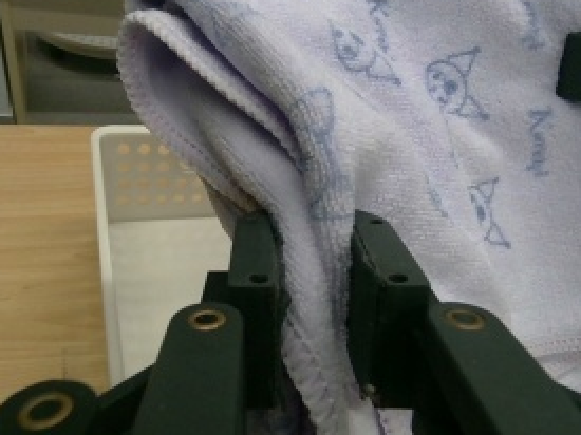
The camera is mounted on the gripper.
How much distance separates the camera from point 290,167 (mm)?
Depth: 98 millimeters.
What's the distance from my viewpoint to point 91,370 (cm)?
The depth is 26.9 centimeters.
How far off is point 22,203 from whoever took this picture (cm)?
I'd say 35.6 centimeters.
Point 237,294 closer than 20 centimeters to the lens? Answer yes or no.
Yes
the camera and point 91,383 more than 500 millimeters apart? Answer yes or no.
No
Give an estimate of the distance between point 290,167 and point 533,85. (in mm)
I'd say 128 millimeters.
